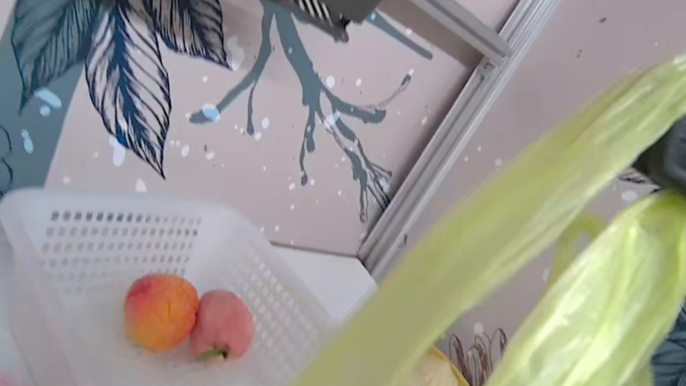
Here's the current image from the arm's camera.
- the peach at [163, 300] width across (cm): 6.4
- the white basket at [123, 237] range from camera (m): 0.542
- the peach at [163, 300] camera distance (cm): 51.0
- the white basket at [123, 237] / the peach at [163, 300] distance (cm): 7.6
